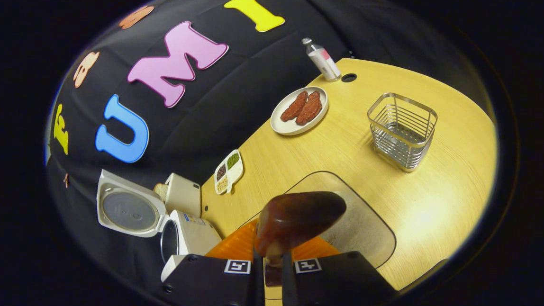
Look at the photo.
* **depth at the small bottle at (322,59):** 36.1 cm
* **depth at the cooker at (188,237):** 24.6 cm
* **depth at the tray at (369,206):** 20.0 cm
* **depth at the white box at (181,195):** 50.1 cm
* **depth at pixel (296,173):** 35.6 cm
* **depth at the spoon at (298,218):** 5.6 cm
